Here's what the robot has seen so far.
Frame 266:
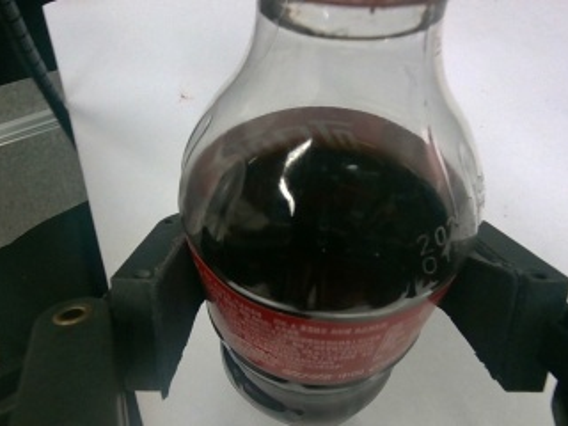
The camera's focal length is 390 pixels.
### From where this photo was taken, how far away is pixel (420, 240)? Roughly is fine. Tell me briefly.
About 7 cm from the camera.

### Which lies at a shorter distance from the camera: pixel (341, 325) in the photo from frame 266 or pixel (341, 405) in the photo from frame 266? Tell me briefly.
Pixel (341, 325) in the photo from frame 266 is closer.

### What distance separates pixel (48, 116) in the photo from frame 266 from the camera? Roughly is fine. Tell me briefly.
130 cm, roughly.

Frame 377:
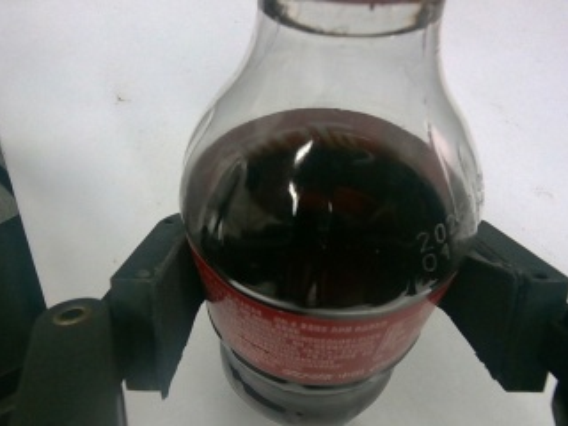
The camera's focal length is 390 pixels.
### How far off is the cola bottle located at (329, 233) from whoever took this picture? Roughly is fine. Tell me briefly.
Looks like 7 cm.

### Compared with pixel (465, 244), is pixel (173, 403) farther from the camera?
yep

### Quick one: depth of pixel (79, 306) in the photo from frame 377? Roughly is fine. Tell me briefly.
Close to 7 cm.

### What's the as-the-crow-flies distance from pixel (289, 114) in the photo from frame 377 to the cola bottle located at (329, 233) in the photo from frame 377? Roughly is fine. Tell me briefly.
2 cm or so.

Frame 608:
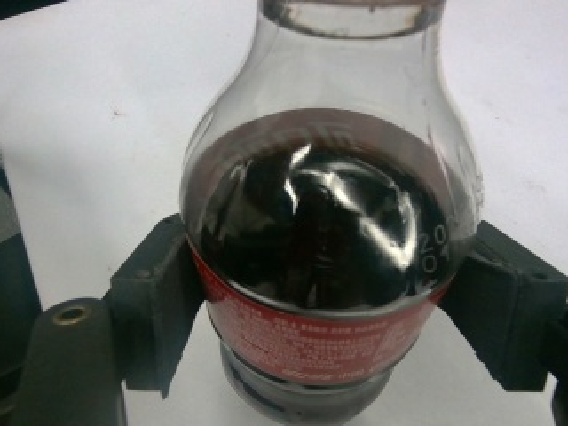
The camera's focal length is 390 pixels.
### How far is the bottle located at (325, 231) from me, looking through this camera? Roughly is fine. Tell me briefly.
Its depth is about 7 cm.

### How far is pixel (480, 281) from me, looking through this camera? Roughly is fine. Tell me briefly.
Its depth is about 8 cm.

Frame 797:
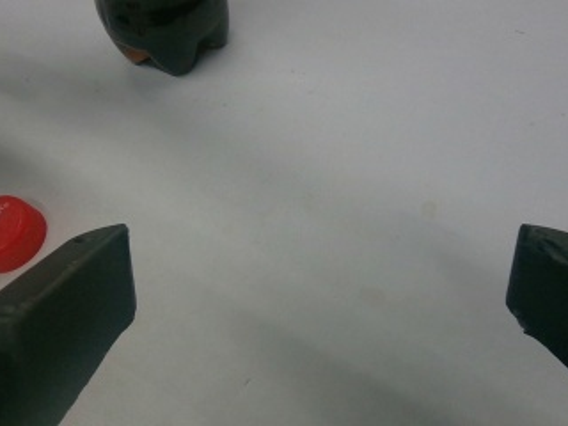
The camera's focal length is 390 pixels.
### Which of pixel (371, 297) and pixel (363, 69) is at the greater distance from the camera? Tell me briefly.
That's pixel (363, 69).

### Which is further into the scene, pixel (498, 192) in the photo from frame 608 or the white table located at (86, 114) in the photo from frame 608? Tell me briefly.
I'd go with the white table located at (86, 114) in the photo from frame 608.

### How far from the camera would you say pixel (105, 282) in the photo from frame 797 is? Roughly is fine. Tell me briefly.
I'd say 7 cm.

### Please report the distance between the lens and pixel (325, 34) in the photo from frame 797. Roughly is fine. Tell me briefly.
Roughly 20 cm.

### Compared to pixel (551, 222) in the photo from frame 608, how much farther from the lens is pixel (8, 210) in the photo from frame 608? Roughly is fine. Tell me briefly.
It's 88 cm deeper.

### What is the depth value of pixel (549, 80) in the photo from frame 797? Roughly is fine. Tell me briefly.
18 cm.

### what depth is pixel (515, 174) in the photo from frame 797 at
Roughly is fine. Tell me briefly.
15 cm.

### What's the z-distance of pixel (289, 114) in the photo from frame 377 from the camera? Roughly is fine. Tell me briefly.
I'd estimate 7 cm.

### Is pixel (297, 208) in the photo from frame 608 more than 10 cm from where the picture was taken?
nope

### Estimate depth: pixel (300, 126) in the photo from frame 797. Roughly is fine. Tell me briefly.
17 cm or so.

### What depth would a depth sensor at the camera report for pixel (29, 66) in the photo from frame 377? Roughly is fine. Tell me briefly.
Estimated at 30 cm.

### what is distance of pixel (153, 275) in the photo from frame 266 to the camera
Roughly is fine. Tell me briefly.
About 7 cm.

